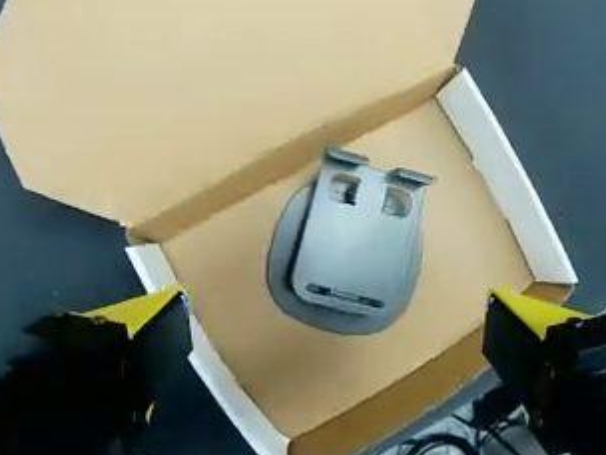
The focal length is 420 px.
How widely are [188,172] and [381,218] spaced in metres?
0.099

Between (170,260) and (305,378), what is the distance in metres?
0.099

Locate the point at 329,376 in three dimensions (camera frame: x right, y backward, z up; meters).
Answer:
(0.014, -0.231, -0.086)

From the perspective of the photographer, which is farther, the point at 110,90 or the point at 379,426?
the point at 379,426

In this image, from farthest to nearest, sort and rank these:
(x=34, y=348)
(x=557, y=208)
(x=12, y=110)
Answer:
(x=557, y=208) > (x=12, y=110) > (x=34, y=348)

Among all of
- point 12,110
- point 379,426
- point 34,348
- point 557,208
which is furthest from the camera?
point 557,208

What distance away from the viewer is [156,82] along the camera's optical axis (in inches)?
6.77

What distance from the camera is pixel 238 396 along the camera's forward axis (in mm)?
212

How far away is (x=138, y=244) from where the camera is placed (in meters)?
0.197

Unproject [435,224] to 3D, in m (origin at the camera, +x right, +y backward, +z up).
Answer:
(0.076, -0.235, 0.000)

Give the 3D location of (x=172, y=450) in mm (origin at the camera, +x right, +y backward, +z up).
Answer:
(-81, -226, -140)

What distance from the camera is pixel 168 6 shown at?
0.165m

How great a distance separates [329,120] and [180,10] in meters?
0.088

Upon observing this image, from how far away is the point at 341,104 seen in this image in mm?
195

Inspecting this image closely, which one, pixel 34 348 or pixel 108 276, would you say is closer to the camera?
pixel 34 348

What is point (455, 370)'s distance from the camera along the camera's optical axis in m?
0.218

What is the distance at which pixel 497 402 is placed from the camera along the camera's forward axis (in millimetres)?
902

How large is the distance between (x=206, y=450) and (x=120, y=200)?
15.6cm

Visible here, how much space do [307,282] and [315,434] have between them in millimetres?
95

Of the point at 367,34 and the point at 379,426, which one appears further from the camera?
the point at 379,426

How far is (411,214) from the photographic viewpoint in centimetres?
21.6

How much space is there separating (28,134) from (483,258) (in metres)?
0.253

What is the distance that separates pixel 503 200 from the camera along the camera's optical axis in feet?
0.750
